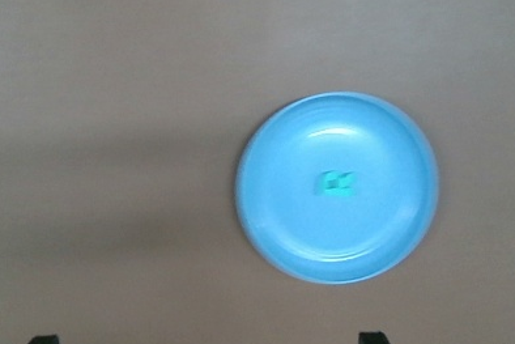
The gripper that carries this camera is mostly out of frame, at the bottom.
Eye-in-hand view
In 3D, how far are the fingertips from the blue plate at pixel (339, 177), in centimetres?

The gap from the gripper tips to the blue plate is around 37.7 cm.

